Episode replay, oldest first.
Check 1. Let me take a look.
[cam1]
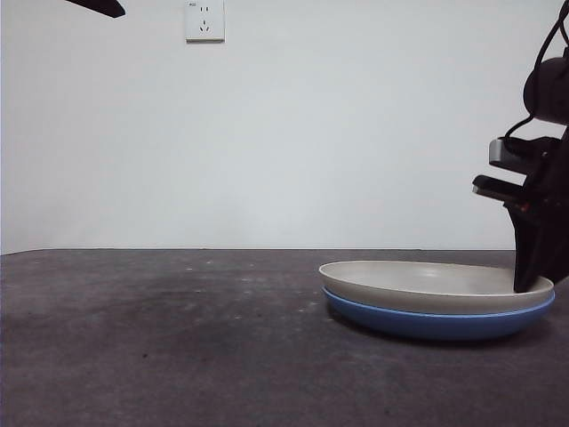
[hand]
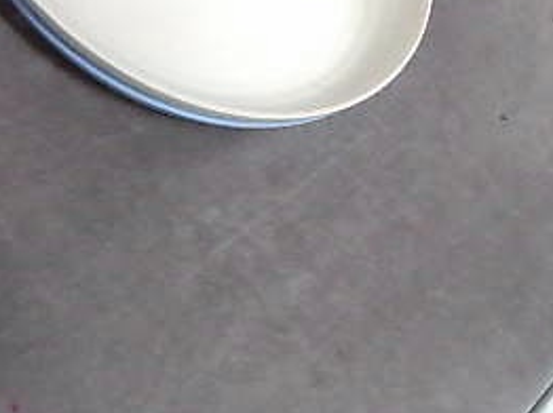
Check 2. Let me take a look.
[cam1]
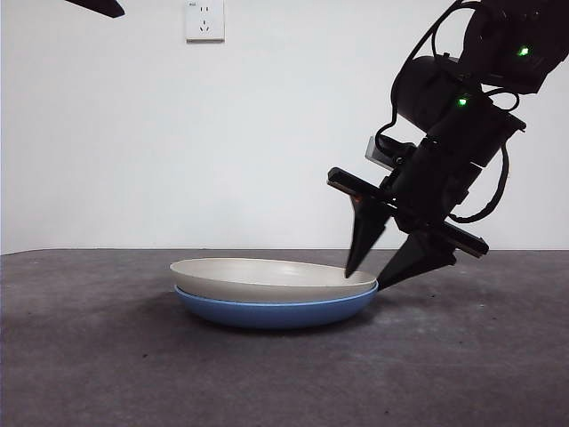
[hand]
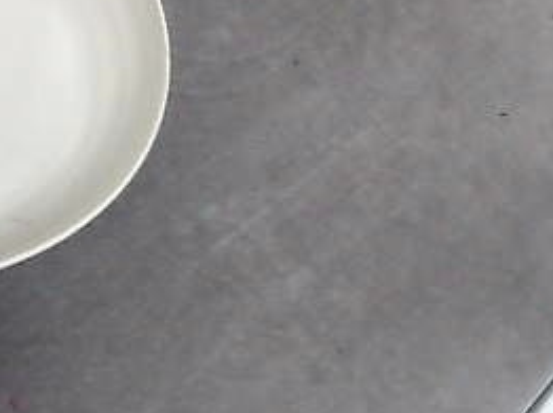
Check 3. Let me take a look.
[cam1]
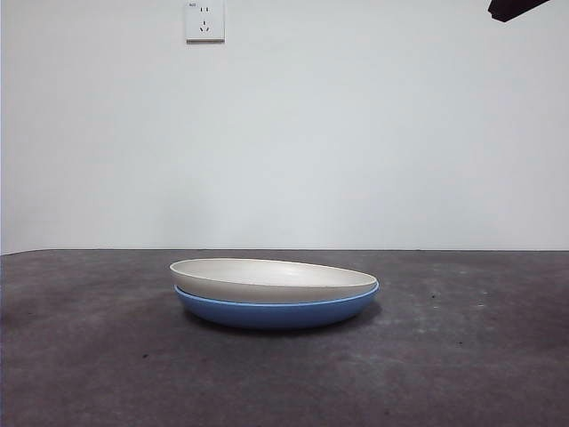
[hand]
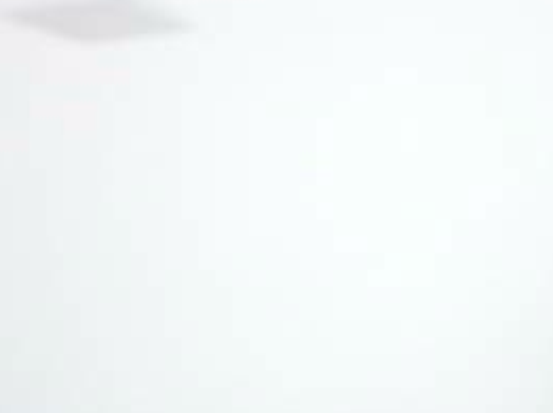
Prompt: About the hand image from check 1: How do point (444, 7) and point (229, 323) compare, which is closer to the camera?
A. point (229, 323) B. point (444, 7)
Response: A.

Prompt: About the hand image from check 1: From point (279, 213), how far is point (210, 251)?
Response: 4 cm

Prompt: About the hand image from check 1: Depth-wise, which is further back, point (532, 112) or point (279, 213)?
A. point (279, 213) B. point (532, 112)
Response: B.

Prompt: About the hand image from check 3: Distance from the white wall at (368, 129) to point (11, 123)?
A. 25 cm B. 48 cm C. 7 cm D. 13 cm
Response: A.

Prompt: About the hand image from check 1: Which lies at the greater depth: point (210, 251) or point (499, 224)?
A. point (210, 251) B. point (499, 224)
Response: B.

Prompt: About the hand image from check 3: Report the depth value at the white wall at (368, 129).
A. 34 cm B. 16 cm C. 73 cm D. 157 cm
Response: C.

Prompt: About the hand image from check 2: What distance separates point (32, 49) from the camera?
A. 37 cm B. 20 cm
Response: A.

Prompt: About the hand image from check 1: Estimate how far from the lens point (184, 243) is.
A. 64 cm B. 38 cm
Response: B.

